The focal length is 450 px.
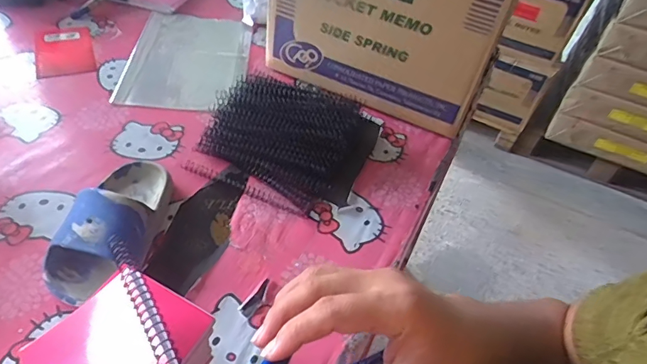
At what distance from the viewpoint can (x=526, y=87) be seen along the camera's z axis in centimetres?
187.8

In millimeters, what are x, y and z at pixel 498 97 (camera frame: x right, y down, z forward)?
(733, -355, 1947)

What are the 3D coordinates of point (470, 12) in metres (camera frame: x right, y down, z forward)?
(0.165, -0.191, 0.524)

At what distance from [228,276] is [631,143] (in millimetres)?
1853

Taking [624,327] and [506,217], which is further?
[506,217]

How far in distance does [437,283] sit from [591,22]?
1.22m

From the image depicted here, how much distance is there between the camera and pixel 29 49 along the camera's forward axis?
0.67m

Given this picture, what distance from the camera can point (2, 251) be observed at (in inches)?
16.71

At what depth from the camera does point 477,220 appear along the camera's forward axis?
5.652 ft

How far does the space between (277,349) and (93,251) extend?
24.2cm

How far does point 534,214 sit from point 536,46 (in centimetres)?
64.4

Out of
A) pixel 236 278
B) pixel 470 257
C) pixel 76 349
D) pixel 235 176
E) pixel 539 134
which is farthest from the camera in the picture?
pixel 539 134

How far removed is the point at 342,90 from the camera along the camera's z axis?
658 mm

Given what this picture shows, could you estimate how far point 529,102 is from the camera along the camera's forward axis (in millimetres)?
1907

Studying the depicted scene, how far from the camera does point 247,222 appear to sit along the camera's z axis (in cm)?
48.9

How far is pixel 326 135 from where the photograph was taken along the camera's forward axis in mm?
534

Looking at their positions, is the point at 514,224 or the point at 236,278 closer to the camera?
the point at 236,278

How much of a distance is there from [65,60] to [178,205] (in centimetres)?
34.5

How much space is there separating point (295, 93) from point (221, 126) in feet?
0.33

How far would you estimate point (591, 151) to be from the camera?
6.205 ft

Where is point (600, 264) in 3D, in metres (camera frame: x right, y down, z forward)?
(0.968, 0.292, 1.625)

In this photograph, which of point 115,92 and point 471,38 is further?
point 115,92

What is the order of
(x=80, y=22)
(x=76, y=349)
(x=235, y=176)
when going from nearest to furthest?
(x=76, y=349) < (x=235, y=176) < (x=80, y=22)
